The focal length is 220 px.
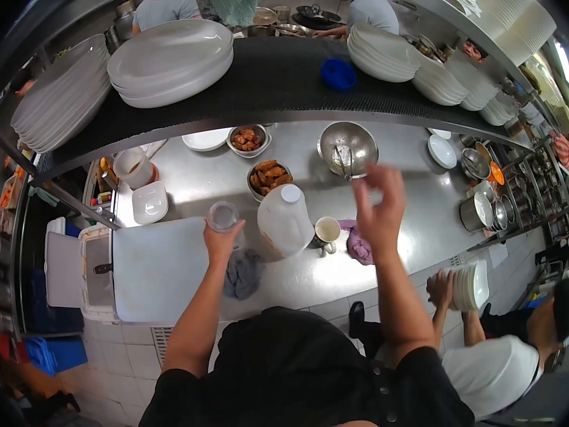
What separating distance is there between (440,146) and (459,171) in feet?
0.822

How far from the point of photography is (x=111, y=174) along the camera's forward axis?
26.95 inches

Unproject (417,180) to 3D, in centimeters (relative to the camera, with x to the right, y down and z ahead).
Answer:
(68.2, -17.2, 96.3)

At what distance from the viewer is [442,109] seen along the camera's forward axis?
1.332 feet

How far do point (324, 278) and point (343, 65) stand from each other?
0.639 metres

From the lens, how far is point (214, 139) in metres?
0.823

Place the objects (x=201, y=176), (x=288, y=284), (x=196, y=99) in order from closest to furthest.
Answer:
(x=196, y=99) < (x=288, y=284) < (x=201, y=176)

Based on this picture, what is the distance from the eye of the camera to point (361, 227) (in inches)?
12.20

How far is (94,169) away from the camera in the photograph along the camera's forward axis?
0.943 metres

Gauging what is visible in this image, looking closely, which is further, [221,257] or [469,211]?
[469,211]

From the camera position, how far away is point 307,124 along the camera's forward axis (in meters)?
1.033

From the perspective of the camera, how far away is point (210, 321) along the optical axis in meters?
0.414

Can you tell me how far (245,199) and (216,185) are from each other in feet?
0.411

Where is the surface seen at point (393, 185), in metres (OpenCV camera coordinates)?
(0.159, -0.041, 0.290)

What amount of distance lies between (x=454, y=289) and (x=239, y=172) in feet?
2.918

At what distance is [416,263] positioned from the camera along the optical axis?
0.789 meters

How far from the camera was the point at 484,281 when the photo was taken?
1.669 feet

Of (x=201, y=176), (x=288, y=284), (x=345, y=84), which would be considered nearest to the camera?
(x=345, y=84)

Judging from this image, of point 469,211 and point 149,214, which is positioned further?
point 469,211

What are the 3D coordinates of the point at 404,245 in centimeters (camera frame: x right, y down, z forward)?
(50.0, 13.1, 80.8)

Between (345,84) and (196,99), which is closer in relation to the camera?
(196,99)

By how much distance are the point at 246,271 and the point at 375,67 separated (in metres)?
0.653

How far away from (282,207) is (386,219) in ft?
0.847
